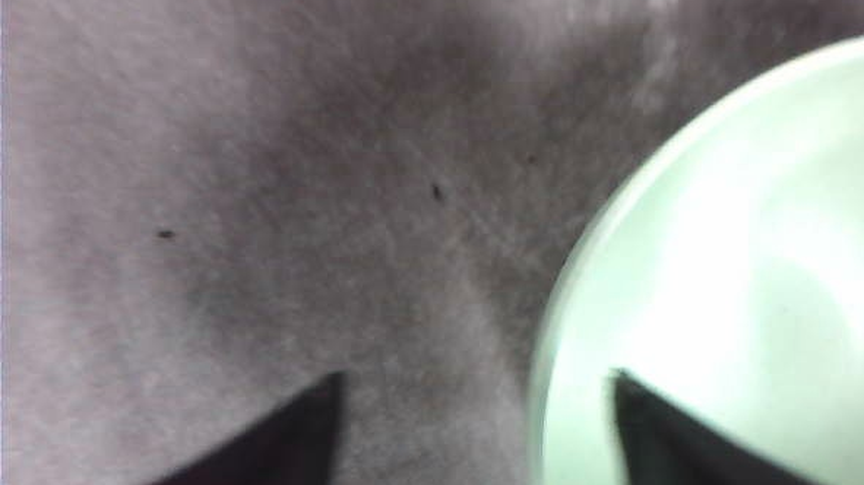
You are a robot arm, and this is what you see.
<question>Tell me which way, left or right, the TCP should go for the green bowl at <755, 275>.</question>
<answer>Right</answer>
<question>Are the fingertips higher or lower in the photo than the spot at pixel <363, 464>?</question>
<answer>Higher</answer>
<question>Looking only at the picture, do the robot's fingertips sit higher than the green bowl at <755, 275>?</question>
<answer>No</answer>
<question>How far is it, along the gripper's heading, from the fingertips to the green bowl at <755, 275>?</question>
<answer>Approximately 0.058 metres</answer>
